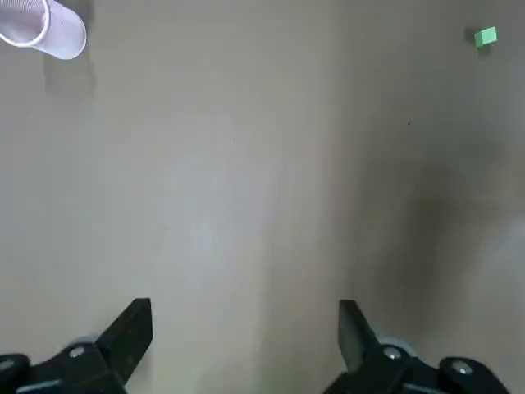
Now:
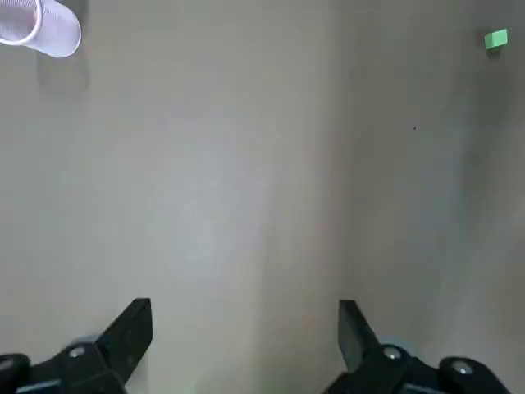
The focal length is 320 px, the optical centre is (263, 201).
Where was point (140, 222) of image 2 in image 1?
[143, 217]
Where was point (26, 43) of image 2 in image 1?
[34, 45]
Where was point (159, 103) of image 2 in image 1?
[161, 101]
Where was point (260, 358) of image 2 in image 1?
[260, 350]
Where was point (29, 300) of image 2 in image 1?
[35, 294]
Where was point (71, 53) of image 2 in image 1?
[77, 55]
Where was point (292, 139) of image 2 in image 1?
[290, 135]
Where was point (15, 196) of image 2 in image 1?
[23, 193]
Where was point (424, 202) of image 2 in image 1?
[419, 196]
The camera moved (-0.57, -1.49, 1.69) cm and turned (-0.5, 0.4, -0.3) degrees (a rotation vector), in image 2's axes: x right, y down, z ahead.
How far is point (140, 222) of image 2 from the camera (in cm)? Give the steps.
Match in image 1: (143, 217)
Lens distortion: small
With the camera's turn undone = (143, 217) rotated by (0.5, -0.4, 0.3) degrees = (140, 214)
Disparity in y = 214 − 222 = -8 px, too small to triangulate
Depth by eye ≈ 58.6 cm
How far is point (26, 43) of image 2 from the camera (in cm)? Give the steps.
Match in image 1: (34, 45)
Lens distortion: small
With the camera's turn undone = (34, 45) rotated by (0.5, -0.4, 0.3) degrees = (30, 40)
Disparity in x = 30 − 26 = 4 px, too small to triangulate
Depth by eye ≈ 46.0 cm
